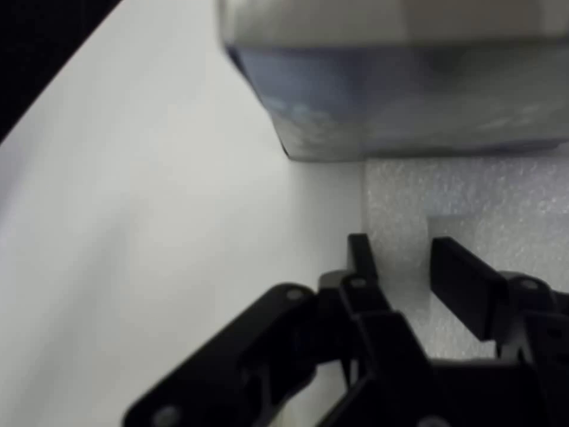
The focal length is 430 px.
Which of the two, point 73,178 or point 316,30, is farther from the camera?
point 73,178

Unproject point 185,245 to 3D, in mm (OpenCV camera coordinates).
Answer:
(-39, 13, 176)

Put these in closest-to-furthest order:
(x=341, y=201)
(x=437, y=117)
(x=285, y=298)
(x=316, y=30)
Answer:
1. (x=316, y=30)
2. (x=437, y=117)
3. (x=285, y=298)
4. (x=341, y=201)

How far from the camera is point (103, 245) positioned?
0.585ft

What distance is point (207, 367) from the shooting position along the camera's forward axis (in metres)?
0.09

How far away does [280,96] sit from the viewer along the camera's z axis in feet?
0.24

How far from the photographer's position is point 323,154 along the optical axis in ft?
0.47

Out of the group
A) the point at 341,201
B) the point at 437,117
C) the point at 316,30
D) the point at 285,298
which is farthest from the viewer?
the point at 341,201

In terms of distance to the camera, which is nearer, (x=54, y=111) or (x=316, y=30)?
(x=316, y=30)

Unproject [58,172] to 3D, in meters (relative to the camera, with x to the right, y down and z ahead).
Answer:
(-0.088, -0.016, 0.179)

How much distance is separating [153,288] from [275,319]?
8.4 centimetres

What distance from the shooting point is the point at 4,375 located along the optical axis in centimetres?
18.3

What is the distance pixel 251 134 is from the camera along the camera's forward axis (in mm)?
172

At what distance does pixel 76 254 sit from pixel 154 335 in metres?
0.04

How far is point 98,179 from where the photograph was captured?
177 mm

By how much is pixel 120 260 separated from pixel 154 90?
0.07 m

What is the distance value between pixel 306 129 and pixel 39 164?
0.420 ft

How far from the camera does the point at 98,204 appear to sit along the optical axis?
0.583 ft

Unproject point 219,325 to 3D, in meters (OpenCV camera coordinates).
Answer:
(-0.025, 0.045, 0.176)

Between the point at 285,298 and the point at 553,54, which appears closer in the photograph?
the point at 553,54

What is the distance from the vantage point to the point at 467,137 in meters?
0.12

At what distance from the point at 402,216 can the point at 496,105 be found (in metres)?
0.07

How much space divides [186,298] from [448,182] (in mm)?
111
